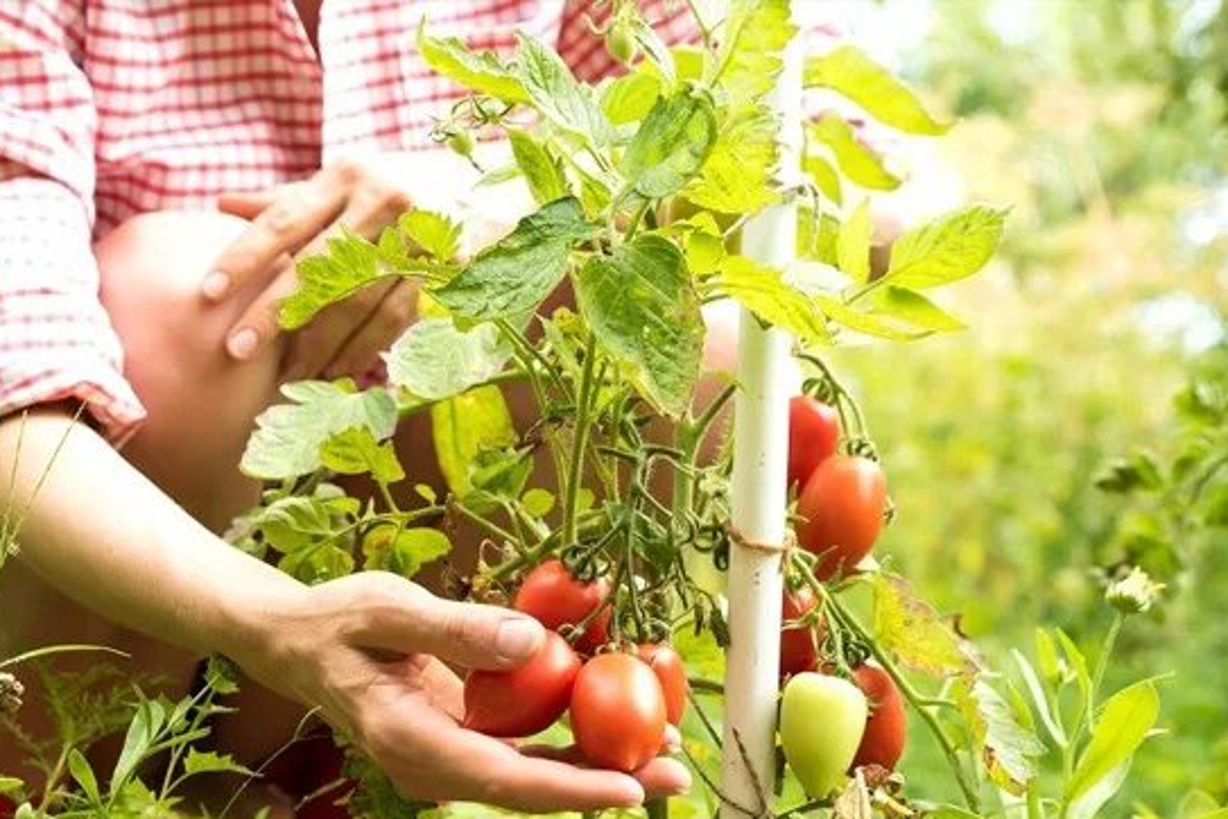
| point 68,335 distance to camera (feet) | 5.0 |
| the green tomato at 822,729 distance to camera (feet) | 4.1 |
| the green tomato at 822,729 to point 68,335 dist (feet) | 1.6 |
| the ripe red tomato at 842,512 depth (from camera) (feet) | 4.3 |
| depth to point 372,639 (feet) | 4.1 |
